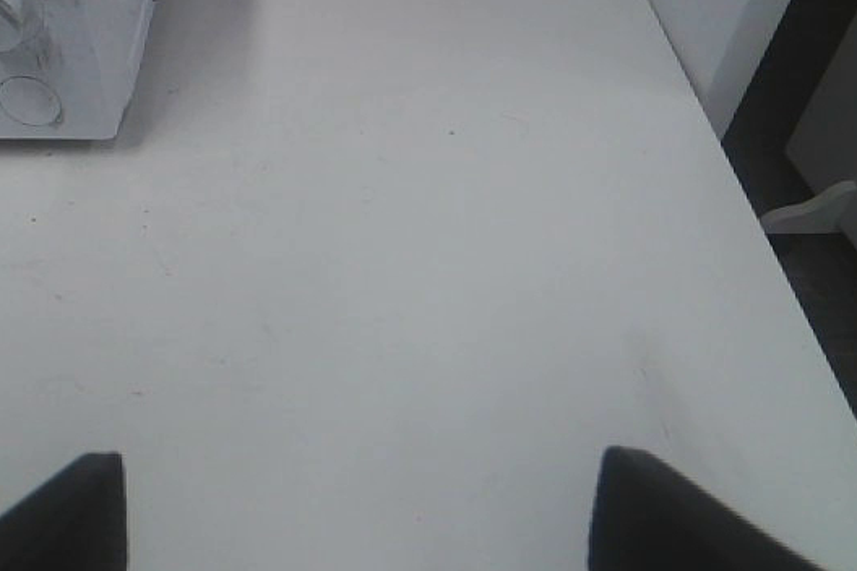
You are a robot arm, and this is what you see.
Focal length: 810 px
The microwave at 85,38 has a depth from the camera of 45.4 centimeters.
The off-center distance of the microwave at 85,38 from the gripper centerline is 14.5 centimeters left.
